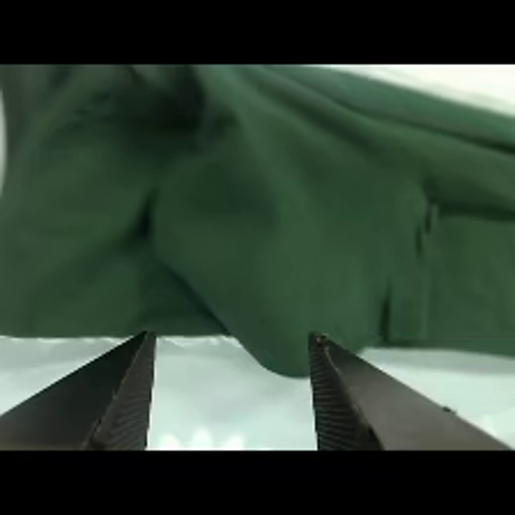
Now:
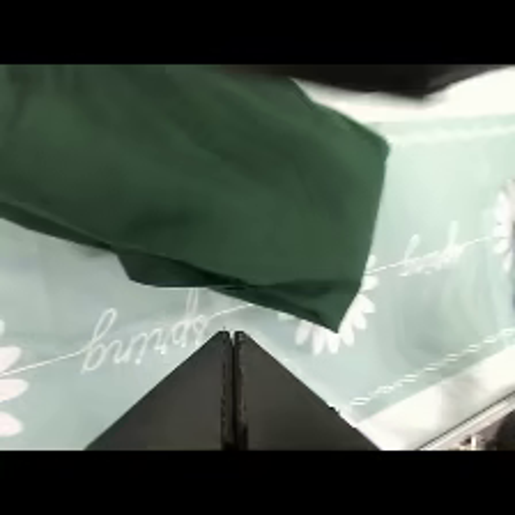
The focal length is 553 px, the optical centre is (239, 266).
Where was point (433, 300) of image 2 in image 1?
out of view
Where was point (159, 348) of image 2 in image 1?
out of view
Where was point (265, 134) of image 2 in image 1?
out of view
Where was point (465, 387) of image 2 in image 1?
out of view
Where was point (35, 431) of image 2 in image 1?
out of view
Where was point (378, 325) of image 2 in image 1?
out of view
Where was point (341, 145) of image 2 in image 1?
out of view
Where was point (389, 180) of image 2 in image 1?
out of view
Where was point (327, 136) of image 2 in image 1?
out of view
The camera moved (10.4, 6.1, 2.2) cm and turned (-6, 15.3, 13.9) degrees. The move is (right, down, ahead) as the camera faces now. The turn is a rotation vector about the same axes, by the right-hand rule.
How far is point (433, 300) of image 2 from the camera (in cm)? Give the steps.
Match in image 1: out of view, so can't triangulate
Estimated depth ≈ 54.9 cm
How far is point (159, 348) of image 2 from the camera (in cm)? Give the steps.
Match in image 1: out of view, so can't triangulate
Estimated depth ≈ 38.0 cm
